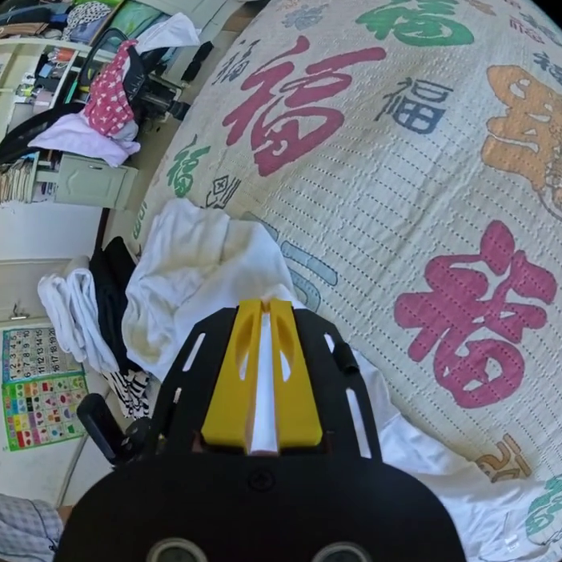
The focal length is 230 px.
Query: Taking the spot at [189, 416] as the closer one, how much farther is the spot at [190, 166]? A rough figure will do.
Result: 0.29 m.
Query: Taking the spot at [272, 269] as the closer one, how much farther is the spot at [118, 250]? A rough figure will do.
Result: 0.22 m.
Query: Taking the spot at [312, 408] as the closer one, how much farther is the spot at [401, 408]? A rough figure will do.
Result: 0.10 m.
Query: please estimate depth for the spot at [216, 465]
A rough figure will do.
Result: 0.04 m.
